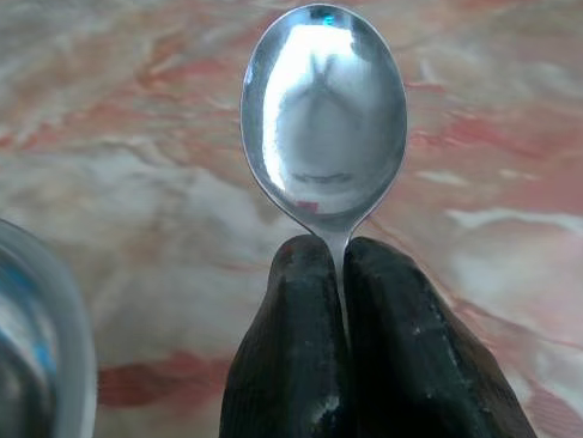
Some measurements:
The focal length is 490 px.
- camera to the spoon at pixel (x=322, y=113) longer than camera to the spot at pixel (x=259, y=263)? Yes or no?
- no
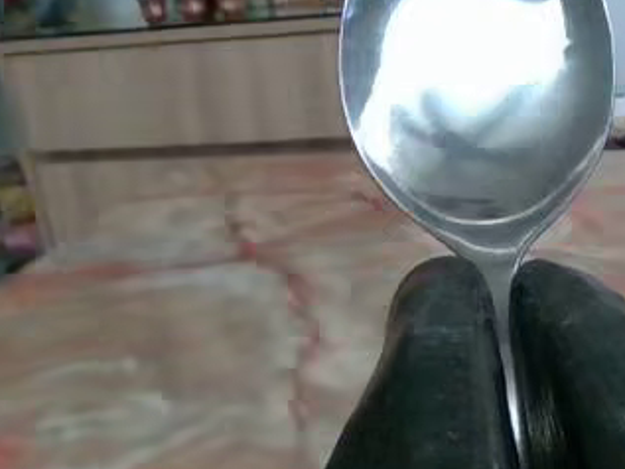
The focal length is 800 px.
- camera to the metal spoon at pixel (x=478, y=67) longer than camera to the spot at pixel (x=271, y=56)? Yes or no?
- no
